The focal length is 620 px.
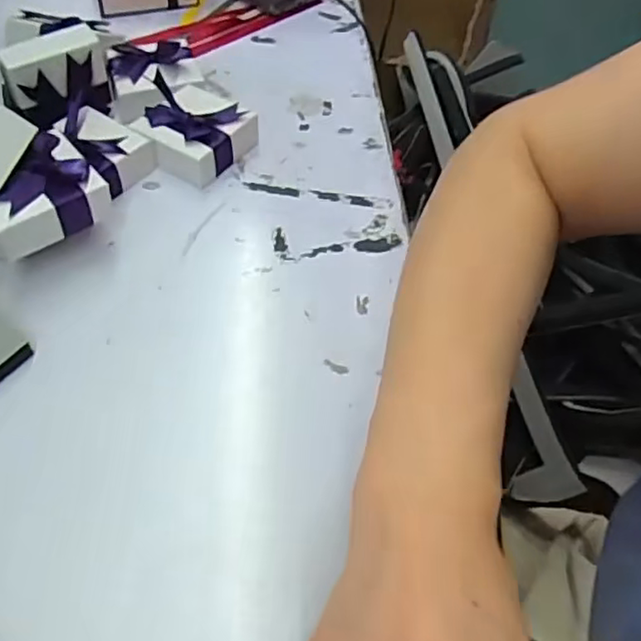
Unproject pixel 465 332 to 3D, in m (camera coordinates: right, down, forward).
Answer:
(0.062, 0.004, 0.276)

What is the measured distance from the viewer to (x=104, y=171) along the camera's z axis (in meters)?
0.419

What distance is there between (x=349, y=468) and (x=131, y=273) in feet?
0.602

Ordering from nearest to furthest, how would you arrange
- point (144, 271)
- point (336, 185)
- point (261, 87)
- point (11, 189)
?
point (11, 189), point (144, 271), point (336, 185), point (261, 87)

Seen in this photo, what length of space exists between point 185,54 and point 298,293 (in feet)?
0.842

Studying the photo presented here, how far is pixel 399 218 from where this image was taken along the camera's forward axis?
1.453 feet

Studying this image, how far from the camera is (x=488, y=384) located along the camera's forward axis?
0.262 m

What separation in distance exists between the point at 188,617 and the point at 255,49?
47.7 centimetres

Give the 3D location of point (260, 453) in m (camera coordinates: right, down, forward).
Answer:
(-0.032, 0.069, 0.334)

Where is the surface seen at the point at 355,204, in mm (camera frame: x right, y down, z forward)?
(25, -85, 447)

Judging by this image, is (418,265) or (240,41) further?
(240,41)

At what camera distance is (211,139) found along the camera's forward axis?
436mm

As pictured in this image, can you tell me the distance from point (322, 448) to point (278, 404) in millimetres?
34

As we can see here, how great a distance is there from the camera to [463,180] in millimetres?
312

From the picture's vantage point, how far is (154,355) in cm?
36.0

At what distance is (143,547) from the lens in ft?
1.007

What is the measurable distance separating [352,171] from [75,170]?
203 millimetres

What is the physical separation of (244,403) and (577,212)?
7.65 inches

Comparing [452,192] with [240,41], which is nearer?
[452,192]

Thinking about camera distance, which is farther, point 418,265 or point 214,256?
point 214,256

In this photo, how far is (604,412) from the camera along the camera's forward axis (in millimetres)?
577

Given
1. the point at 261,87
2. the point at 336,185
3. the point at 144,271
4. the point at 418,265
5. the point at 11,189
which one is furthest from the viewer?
the point at 261,87

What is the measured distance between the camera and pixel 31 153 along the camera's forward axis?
365mm
